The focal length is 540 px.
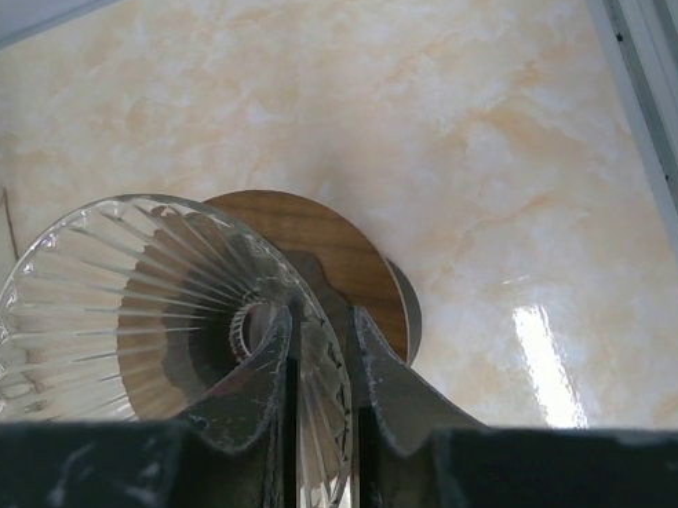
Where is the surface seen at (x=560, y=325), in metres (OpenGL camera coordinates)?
(0.119, -0.038, -0.289)

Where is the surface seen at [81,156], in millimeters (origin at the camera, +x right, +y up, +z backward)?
(-162, 62, -339)

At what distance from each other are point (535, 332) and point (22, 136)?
13.26 inches

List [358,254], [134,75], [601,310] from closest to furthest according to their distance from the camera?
[358,254]
[601,310]
[134,75]

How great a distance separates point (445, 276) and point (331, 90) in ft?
0.411

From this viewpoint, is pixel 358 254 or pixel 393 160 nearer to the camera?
pixel 358 254

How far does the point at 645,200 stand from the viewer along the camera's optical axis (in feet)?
0.925

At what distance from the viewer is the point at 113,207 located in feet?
0.496

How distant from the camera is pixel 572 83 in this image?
28.8 cm

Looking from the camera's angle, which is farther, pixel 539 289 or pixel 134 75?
pixel 134 75

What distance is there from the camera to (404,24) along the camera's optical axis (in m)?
0.304

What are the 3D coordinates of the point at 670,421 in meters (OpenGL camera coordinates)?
(0.174, -0.088, -0.280)

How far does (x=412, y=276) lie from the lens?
303 mm

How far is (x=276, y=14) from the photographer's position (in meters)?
0.318

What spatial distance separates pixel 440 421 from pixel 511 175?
0.793ft

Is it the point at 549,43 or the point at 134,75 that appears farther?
the point at 134,75

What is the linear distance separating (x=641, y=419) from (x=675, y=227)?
0.337 feet

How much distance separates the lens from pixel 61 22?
0.342 m

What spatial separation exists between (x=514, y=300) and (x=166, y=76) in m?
0.245

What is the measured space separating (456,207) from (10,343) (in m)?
0.221

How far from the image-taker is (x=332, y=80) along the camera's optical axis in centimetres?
31.1

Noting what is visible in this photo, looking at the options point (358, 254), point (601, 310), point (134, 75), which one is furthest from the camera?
point (134, 75)

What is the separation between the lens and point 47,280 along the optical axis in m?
0.155
